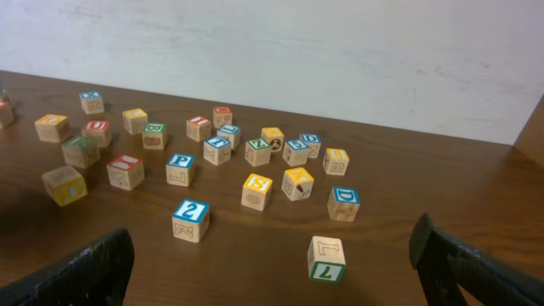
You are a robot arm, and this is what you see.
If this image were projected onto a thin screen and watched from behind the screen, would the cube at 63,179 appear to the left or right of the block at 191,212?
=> Right.
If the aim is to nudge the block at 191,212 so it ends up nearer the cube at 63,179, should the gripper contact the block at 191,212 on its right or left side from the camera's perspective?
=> Right.
